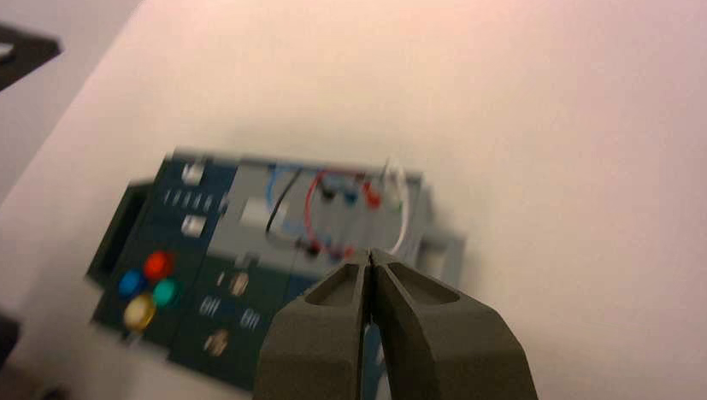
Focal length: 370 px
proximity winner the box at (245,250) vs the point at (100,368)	box at (245,250)
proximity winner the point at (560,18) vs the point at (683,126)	point at (683,126)
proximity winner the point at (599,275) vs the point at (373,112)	point at (599,275)
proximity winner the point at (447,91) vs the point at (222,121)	point at (447,91)
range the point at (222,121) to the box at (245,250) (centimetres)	27.9
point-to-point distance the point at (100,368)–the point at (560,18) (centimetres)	72.9
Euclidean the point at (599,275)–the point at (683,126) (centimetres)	18.3
